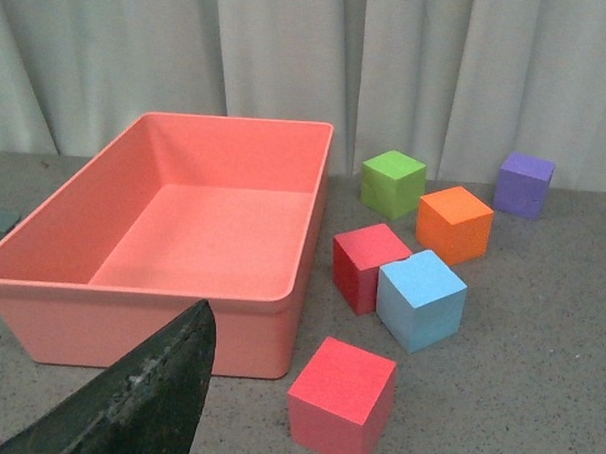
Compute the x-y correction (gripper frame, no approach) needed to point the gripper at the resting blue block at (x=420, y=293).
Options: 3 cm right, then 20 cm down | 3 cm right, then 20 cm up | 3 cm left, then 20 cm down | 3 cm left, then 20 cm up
3 cm right, then 20 cm down

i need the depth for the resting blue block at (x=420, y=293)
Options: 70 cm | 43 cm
43 cm

